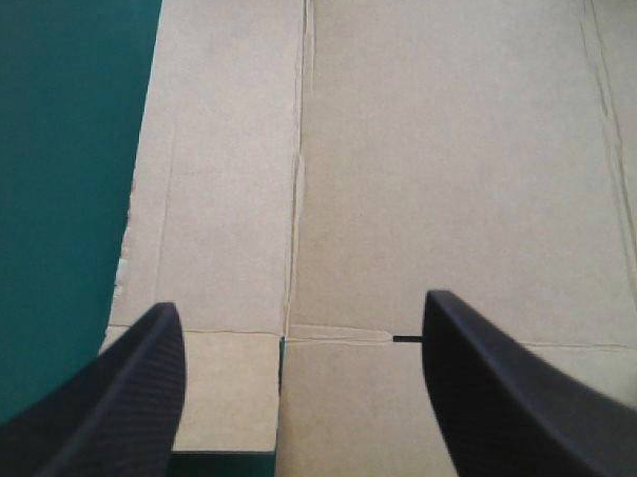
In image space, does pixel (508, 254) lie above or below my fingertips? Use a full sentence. Pixel (508, 254) appears above the fingertips in the picture.
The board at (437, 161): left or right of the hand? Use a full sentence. The lateral correction needed for the board at (437, 161) is to the right.
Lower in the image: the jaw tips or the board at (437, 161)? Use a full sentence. In the image, the jaw tips appear lower than the board at (437, 161).
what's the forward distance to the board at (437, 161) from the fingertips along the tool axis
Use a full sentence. For the fingertips to be even with the board at (437, 161), the arm must advance 0.211 meters.
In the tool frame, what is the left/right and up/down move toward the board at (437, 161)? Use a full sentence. The in-plane displacement from the gripper axis to the board at (437, 161) amounts to 0.089 meters to the right and 0.022 meters down.
